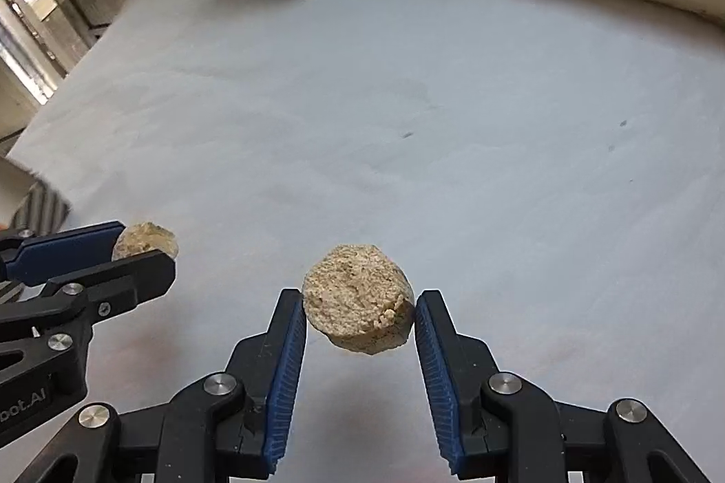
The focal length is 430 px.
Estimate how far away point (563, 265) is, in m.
0.156
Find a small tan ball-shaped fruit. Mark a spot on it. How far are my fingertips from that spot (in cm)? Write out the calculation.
Where the fingertips would meet: pixel (355, 312), depth: about 12.9 cm
Small tan ball-shaped fruit: pixel (358, 298), depth: about 11.4 cm
Ahead = object depth - fingertip depth = 11.4 - 12.9 = -1.5 cm
Right of the fingertips: about 0.1 cm
Down from the fingertips: about -0.8 cm
Straight-line distance = sqrt(ahead^2 + right^2 + down^2) = sqrt((-1.5)^2 + 0.1^2 + (-0.8)^2) = 1.7 cm
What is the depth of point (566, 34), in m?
0.226
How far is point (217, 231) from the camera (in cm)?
20.7
